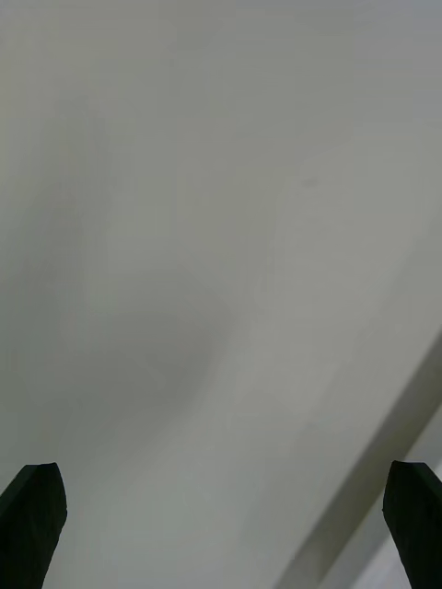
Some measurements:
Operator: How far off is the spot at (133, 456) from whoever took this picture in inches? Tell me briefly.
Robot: I'd say 9.5in.
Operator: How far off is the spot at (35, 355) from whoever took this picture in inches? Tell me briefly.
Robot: I'd say 9.1in.
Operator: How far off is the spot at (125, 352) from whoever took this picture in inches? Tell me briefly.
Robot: I'd say 9.1in.
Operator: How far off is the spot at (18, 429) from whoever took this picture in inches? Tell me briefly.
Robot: I'd say 9.5in.
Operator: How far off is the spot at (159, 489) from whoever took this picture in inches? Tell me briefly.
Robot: I'd say 9.7in.
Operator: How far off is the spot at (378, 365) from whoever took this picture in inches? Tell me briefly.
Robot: I'd say 8.9in.
